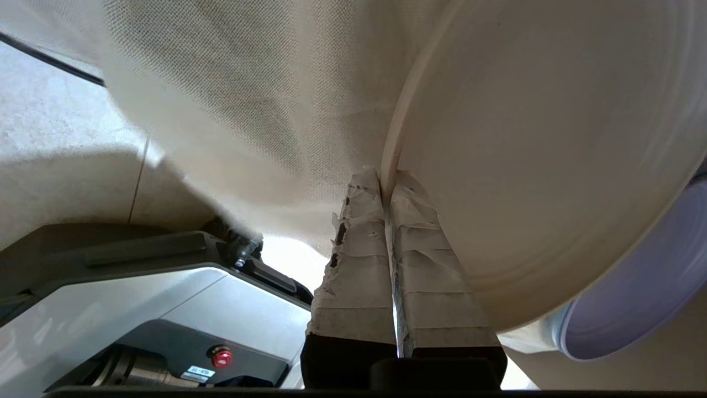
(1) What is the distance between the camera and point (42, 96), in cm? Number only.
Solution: 45.8
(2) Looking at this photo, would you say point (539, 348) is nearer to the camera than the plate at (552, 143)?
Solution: No.
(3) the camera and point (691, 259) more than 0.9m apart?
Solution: No.
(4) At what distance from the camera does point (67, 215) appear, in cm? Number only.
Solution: 53.7
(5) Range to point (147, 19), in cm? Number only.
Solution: 11.7
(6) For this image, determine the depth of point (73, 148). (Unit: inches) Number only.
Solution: 19.7
